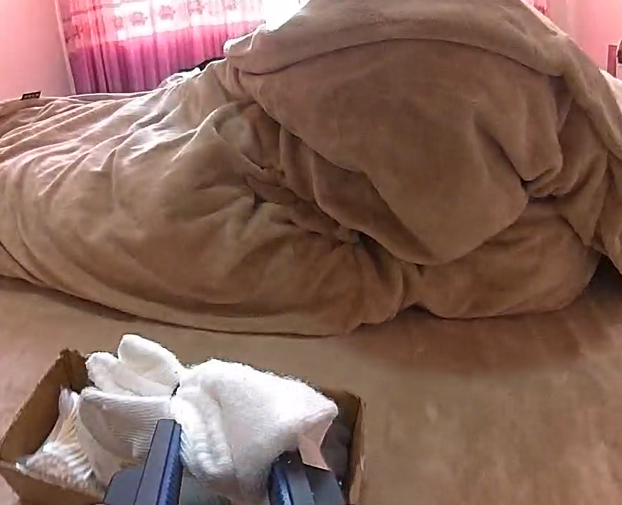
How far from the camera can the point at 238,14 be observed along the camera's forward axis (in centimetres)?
242.1

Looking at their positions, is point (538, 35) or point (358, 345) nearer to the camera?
point (538, 35)

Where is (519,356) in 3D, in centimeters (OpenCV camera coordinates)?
(23.8, 10.5, 45.1)

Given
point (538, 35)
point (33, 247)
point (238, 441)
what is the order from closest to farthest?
point (238, 441) < point (538, 35) < point (33, 247)

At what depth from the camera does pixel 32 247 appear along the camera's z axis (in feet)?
1.67

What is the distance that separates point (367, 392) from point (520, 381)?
16.9 centimetres

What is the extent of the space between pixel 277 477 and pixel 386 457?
27.5 centimetres

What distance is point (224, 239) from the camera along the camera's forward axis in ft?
1.49

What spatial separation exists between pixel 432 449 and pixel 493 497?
2.75 inches

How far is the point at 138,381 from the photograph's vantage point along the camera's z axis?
0.13 meters

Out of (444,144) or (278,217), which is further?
(278,217)

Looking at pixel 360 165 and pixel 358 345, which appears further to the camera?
pixel 358 345

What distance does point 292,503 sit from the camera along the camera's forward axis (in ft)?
0.27

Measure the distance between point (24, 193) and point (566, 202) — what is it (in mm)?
692

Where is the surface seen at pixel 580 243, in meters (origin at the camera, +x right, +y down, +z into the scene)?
(0.354, -0.024, 0.505)

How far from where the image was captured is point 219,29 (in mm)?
2466

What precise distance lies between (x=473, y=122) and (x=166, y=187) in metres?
0.30

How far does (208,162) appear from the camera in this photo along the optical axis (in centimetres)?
45.0

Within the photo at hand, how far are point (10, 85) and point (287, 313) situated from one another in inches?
101.51

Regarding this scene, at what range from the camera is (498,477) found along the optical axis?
1.021 ft

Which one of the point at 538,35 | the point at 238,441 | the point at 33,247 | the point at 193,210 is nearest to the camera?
the point at 238,441

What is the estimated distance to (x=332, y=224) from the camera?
49.8 centimetres

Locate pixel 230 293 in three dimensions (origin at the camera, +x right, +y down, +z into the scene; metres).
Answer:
(-0.087, 0.044, 0.475)
